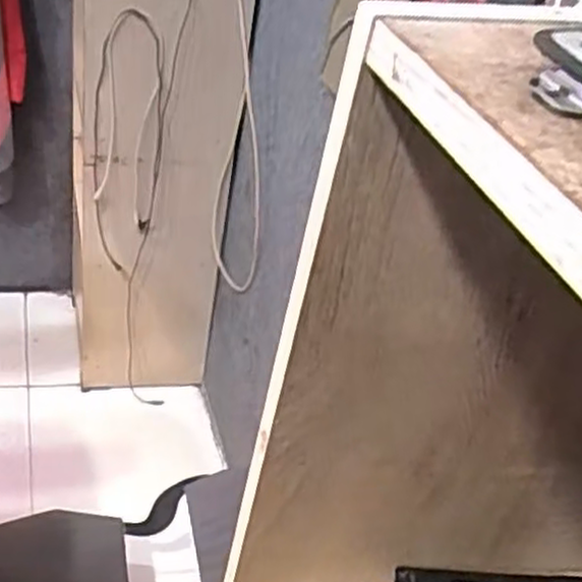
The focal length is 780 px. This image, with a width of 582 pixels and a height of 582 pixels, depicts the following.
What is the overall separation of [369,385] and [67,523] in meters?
1.075

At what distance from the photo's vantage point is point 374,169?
0.885ft

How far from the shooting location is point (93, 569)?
1.218m

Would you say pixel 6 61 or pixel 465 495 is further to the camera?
pixel 6 61

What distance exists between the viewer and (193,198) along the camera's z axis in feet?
5.089

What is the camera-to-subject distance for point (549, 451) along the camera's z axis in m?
0.393

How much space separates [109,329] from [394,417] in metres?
1.404

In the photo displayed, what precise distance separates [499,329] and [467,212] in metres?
0.061

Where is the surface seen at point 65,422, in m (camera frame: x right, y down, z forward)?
(-0.500, 0.292, 1.651)

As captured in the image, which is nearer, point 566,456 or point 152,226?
point 566,456

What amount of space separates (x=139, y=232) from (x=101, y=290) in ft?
0.552

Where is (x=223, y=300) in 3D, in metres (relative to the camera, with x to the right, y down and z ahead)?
(-0.146, 0.023, 1.634)

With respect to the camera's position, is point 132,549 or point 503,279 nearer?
point 503,279

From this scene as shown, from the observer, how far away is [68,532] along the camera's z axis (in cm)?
124.9

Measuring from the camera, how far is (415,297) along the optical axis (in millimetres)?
309

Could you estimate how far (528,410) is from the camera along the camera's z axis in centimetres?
37.0

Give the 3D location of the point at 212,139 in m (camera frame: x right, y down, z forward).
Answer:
(-0.156, -0.280, 1.507)

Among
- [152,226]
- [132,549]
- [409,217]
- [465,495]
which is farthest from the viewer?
[152,226]

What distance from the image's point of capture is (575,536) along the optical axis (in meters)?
0.445

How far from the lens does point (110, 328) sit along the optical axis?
1.677 meters

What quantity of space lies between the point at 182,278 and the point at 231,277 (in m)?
0.120

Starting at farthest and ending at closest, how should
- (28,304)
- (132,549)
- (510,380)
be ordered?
1. (28,304)
2. (132,549)
3. (510,380)

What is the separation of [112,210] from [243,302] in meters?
0.325
